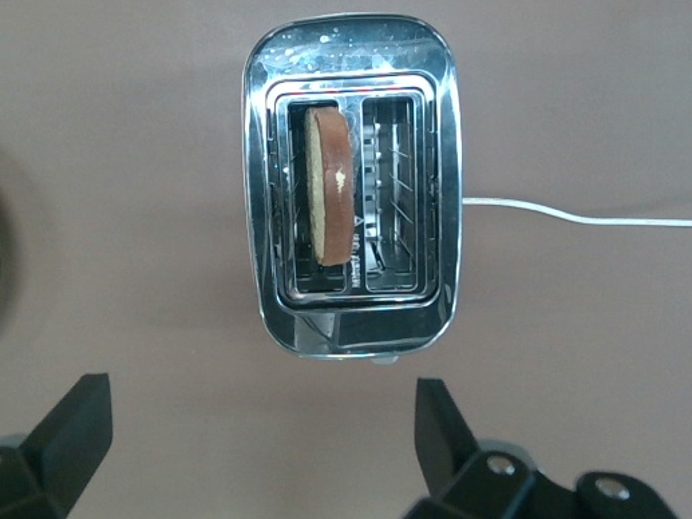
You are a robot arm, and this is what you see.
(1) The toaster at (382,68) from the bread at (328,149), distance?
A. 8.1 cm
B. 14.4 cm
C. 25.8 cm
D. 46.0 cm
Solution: A
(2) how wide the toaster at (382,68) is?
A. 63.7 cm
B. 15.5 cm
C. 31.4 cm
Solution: B
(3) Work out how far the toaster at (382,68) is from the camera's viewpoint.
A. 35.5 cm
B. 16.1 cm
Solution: A
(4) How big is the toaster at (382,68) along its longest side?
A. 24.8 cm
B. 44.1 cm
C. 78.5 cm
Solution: A
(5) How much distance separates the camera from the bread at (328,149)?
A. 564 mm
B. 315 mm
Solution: B
